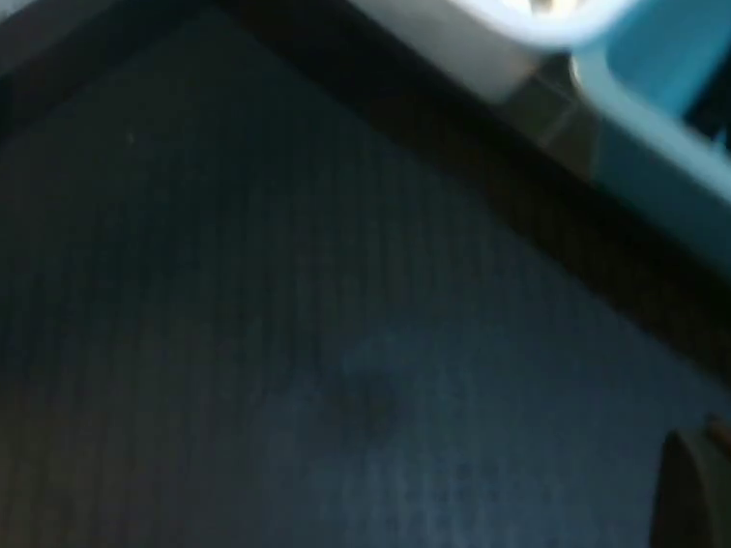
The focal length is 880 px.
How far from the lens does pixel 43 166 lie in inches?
15.54

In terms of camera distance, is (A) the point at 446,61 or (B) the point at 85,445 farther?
(A) the point at 446,61

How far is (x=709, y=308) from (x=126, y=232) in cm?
25.7

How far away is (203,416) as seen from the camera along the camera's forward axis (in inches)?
13.59

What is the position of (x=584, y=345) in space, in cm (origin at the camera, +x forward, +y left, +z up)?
(37.1, -9.3, -3.1)

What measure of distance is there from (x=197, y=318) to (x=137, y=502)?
0.08 meters

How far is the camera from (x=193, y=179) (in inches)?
15.65

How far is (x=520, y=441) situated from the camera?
34.9 cm

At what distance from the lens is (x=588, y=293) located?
0.38 m

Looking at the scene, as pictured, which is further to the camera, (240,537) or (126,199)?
(126,199)

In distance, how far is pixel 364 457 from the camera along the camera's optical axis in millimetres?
342

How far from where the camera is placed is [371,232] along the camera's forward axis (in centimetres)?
39.1

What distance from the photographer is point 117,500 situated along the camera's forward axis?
328mm

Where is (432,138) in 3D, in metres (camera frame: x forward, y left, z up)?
(0.418, -0.032, 0.065)

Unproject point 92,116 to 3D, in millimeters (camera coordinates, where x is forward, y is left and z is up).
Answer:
(409, 125, 72)

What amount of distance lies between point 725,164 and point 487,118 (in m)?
0.13

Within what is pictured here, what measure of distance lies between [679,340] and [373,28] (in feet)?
0.69

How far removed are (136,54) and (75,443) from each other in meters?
0.19

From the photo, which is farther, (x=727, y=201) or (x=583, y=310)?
(x=583, y=310)

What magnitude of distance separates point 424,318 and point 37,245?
16.6 cm

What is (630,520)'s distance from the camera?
13.27 inches
